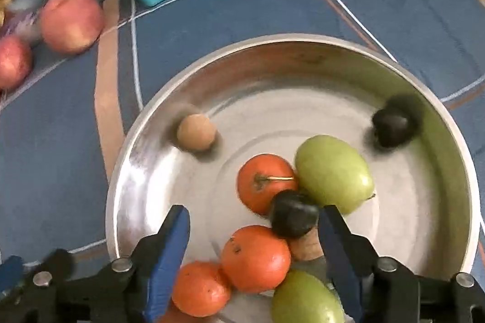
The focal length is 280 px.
[request] Would a person carrying the steel bowl at (430, 118) over to the dark fruit at (293, 213) have to move it toward the right or the left side of the photo?
[reply] left
[request] Is the measured width of the small tan fruit at (198, 132) below 1.3 centimetres?
[reply] no
[request] Moving the dark fruit at (293, 213) horizontally to reach the small tan fruit at (198, 132): right or left?
[reply] left
[request] Picture-wise, does getting the steel bowl at (430, 118) to the dark fruit at (293, 213) require moving it down or up?
[reply] down
[request] Looking at the picture, is the dark fruit at (293, 213) down or up from the small tan fruit at (198, 132)? Just say which.
[reply] down
